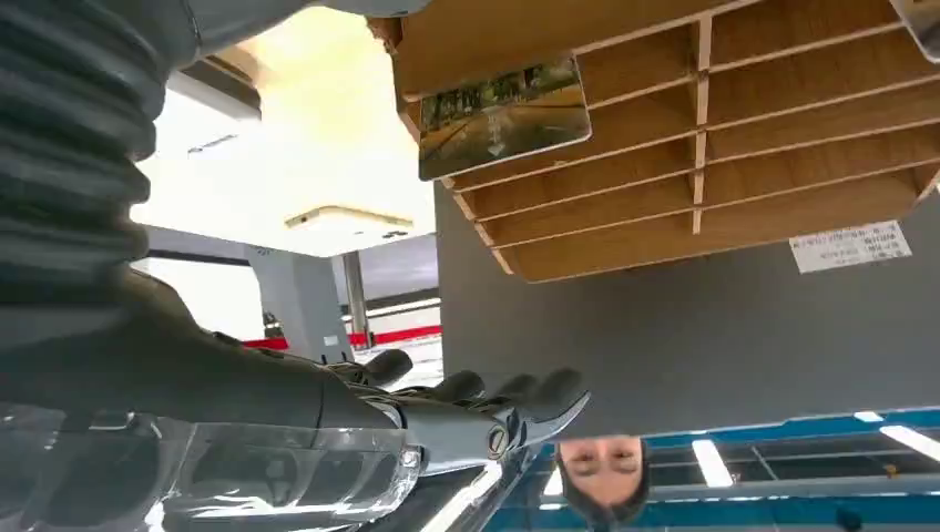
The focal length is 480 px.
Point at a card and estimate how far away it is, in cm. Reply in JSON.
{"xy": [503, 114], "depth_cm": 14.0}
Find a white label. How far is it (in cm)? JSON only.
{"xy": [849, 245], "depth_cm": 30.5}
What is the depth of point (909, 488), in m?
3.356
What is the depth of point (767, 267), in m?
0.315
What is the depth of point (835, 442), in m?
4.465
